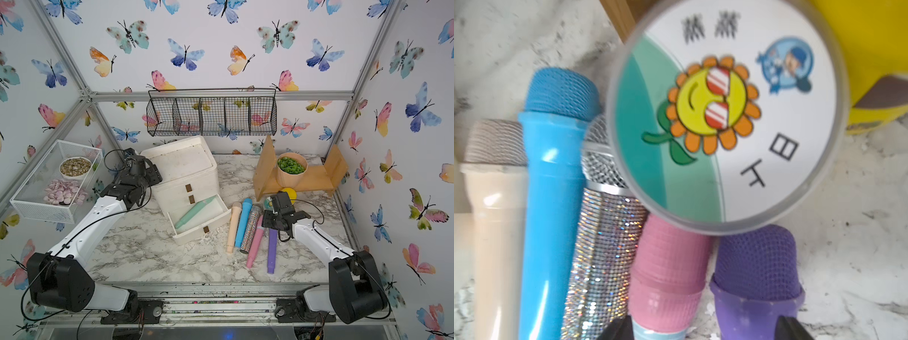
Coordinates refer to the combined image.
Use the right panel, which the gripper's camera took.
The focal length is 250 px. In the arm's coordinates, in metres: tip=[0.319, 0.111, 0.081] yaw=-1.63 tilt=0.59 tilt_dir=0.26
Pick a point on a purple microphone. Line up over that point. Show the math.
Purple microphone: at (756, 264)
Where the gripper would land: (711, 305)
Error right in the image ≈ 0.023 m
Error up in the image ≈ 0.020 m
Image right, in the arm's axes = (cos(yaw), sin(yaw)) = (cos(-1.63), sin(-1.63)) = (-0.059, -0.998)
Image up, in the arm's axes = (-sin(yaw), cos(yaw)) = (0.998, -0.059)
Move = error right × image right + error up × image up = 0.023 × (-0.059, -0.998) + 0.020 × (0.998, -0.059) = (0.019, -0.024) m
Target = tip + move = (0.319, 0.111) + (0.019, -0.024) = (0.338, 0.087) m
Distance to move = √(0.019² + (-0.024)²) = 0.031 m
Lined up before the move (within 0.02 m)? 0.031 ≥ 0.02, so no
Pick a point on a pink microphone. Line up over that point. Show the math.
Pink microphone: at (670, 264)
Where the gripper would land: (711, 305)
Error right in the image ≈ -0.021 m
Error up in the image ≈ 0.019 m
Image right, in the arm's axes = (cos(yaw), sin(yaw)) = (cos(-1.63), sin(-1.63)) = (-0.059, -0.998)
Image up, in the arm's axes = (-sin(yaw), cos(yaw)) = (0.998, -0.059)
Move = error right × image right + error up × image up = -0.021 × (-0.059, -0.998) + 0.019 × (0.998, -0.059) = (0.020, 0.020) m
Target = tip + move = (0.319, 0.111) + (0.020, 0.020) = (0.339, 0.131) m
Distance to move = √(0.020² + 0.020²) = 0.028 m
Lined up before the move (within 0.02 m)? 0.028 ≥ 0.02, so no
